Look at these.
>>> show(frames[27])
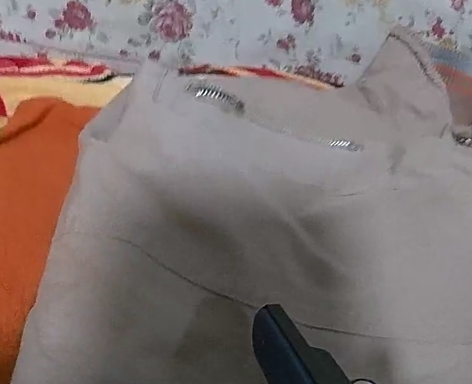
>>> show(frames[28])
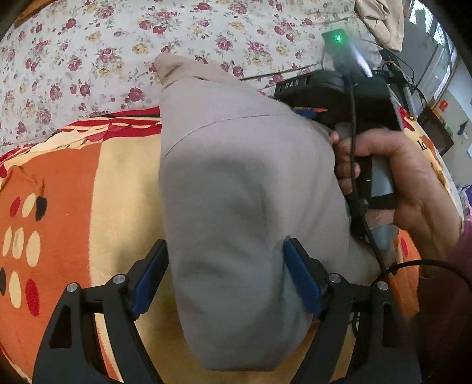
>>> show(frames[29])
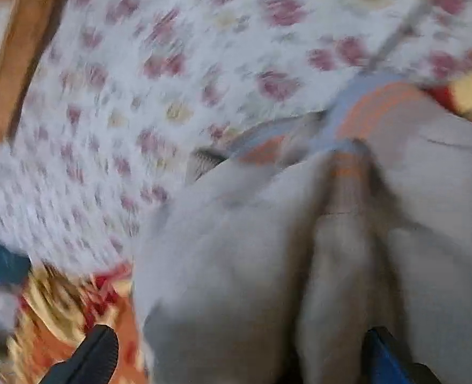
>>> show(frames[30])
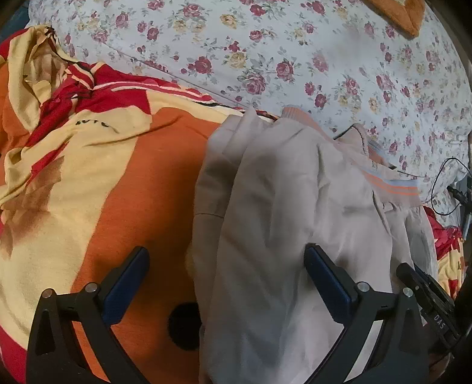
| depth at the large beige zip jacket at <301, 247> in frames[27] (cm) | 16 |
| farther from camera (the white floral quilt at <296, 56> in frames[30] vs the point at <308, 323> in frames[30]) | white floral quilt at <296, 56> in frames[30] |
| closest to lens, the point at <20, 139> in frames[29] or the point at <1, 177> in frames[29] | point at <20, 139> in frames[29] |
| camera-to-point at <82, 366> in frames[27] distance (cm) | 9 |
